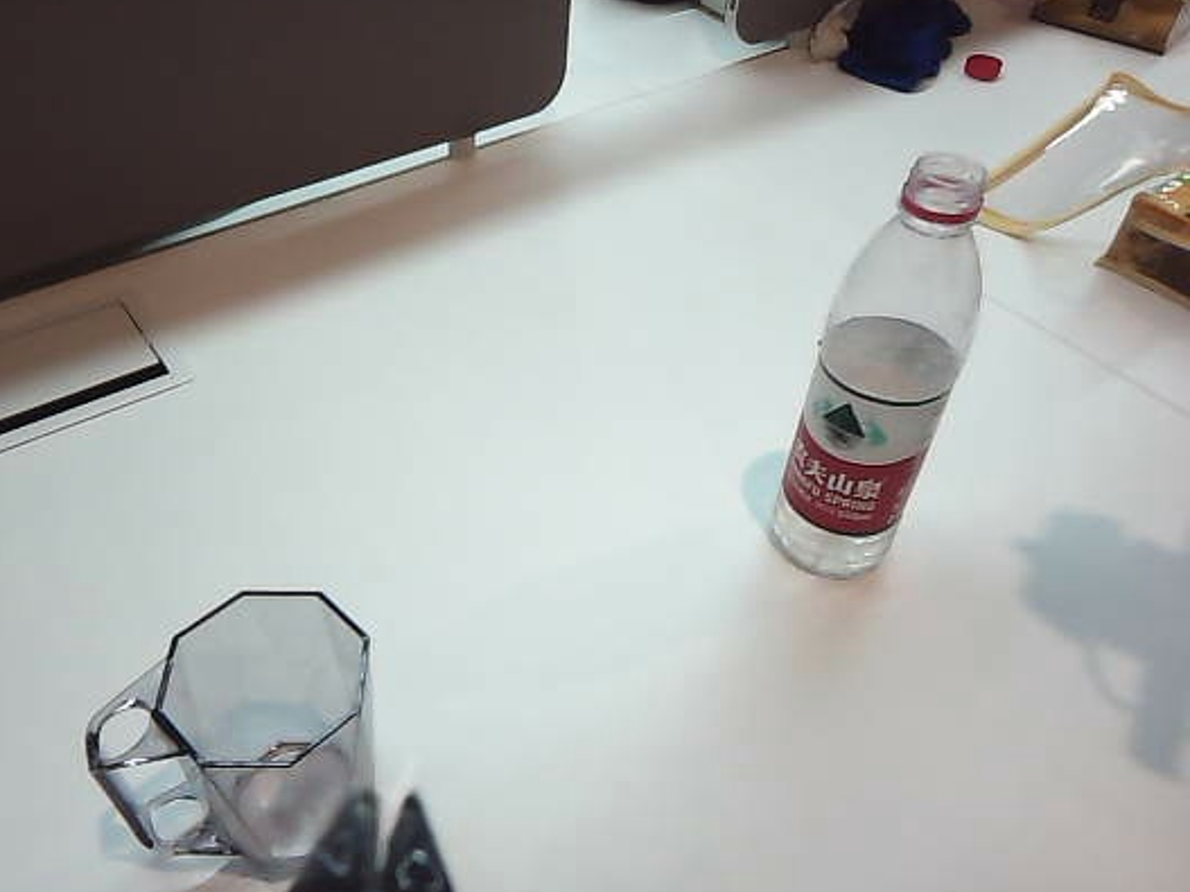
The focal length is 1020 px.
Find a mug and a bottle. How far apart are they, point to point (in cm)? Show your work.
Mug: pixel (247, 726), depth ≈ 45.9 cm
Bottle: pixel (875, 409), depth ≈ 46.4 cm
Offset across the image ≈ 31.6 cm
Depth offset = 46.4 − 45.9 = 0.5 cm
Total distance = √(offset across the image² + depth offset²) = √(31.6² + 0.5²) = 31.6 cm
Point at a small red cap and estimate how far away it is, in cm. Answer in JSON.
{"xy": [981, 66], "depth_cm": 100.2}
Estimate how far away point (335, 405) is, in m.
0.653
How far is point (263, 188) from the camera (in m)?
0.778
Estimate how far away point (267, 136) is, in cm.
75.1
